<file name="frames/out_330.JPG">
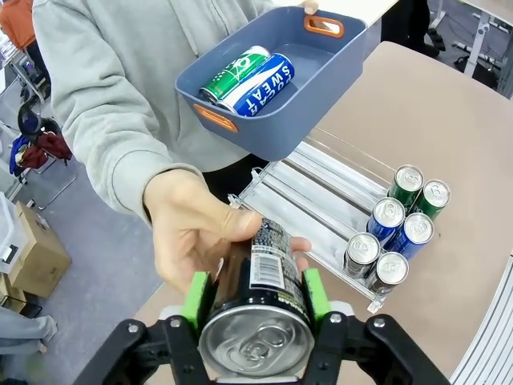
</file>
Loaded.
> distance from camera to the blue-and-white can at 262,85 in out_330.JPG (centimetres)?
~39.8 cm
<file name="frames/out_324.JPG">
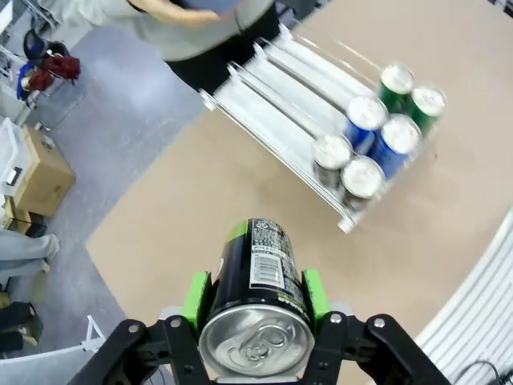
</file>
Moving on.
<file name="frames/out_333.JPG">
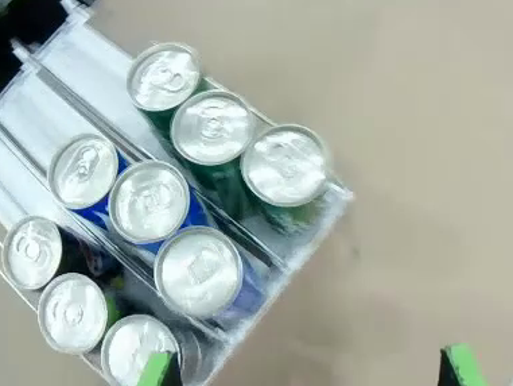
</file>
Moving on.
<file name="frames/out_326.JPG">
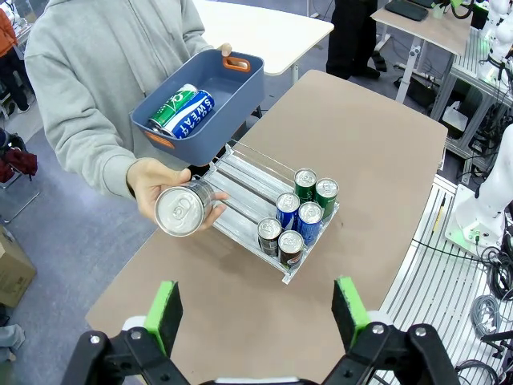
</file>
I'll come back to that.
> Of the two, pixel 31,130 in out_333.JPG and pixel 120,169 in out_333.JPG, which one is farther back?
pixel 31,130 in out_333.JPG
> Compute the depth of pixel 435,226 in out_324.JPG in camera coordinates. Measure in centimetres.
~41.7 cm
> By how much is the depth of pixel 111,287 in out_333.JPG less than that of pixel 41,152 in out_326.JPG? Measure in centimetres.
189.9 cm
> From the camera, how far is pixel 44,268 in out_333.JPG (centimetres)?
~30.5 cm
